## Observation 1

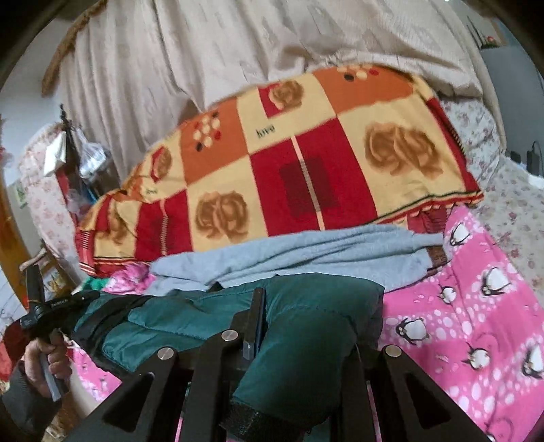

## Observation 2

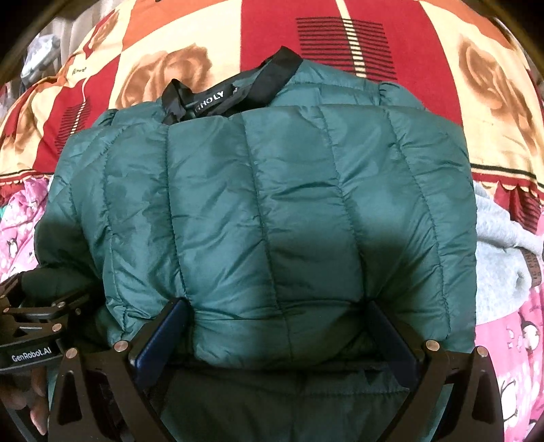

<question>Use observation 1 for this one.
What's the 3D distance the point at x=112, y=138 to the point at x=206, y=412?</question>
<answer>About 146.5 cm.</answer>
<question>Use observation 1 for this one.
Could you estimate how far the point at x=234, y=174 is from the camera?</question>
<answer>About 58.1 cm.</answer>
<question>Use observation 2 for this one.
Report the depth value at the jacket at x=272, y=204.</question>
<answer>About 10.4 cm.</answer>
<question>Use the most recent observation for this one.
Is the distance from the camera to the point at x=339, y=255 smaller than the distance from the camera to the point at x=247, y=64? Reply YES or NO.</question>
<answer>YES.</answer>
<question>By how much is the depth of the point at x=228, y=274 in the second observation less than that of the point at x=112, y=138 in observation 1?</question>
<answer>79.8 cm.</answer>
